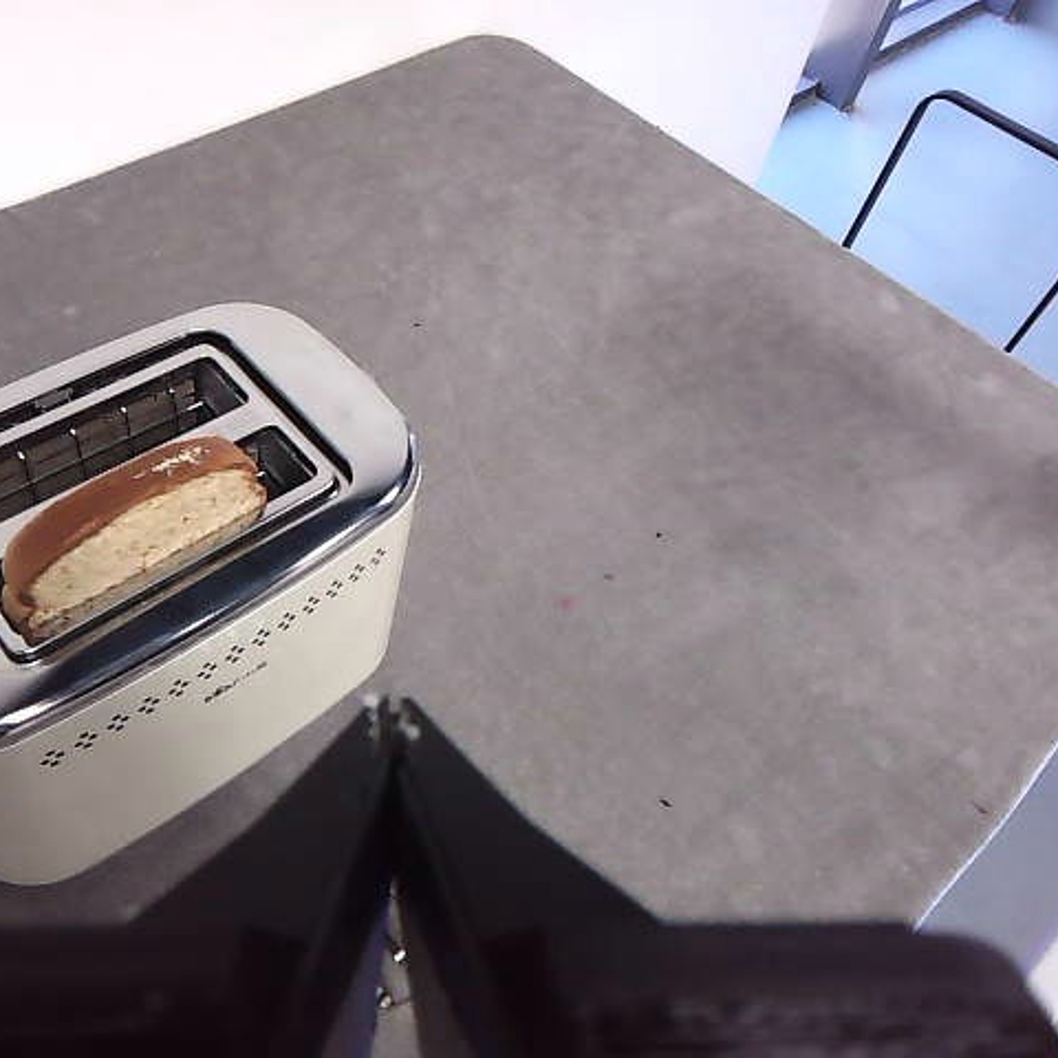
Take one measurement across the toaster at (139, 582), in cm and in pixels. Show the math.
Physical size ≈ 21.8 cm
Edges: (15, 385), (253, 761)
Apparent size = sqrt((253 - 15)^2 + (761 - 385)^2) = 445 px
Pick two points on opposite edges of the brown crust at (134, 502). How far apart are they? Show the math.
Physical size ≈ 9.6 cm
Edges: (4, 577), (236, 445)
Apparent size = sqrt((236 - 4)^2 + (577 - 445)^2) = 267 px
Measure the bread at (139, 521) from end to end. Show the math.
Physical size ≈ 10.3 cm
Edges: (3, 594), (252, 461)
Apparent size = sqrt((252 - 3)^2 + (594 - 461)^2) = 282 px
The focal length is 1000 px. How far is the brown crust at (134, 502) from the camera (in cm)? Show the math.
Distance from the camera = focal length * physical size / apparent size = 1000 * 9.6 / 267 = 36.0 cm
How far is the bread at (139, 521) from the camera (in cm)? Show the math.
Distance from the camera = focal length * physical size / apparent size = 1000 * 10.3 / 282 = 36.5 cm
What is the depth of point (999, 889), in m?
0.554
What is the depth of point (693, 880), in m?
0.532
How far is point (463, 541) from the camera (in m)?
0.661
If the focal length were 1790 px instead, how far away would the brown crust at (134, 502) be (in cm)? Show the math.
Distance from the camera = focal length * physical size / apparent size = 1790 * 9.6 / 267 = 64.4 cm
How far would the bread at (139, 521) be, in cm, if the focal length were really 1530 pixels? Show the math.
Distance from the camera = focal length * physical size / apparent size = 1530 * 10.3 / 282 = 55.9 cm
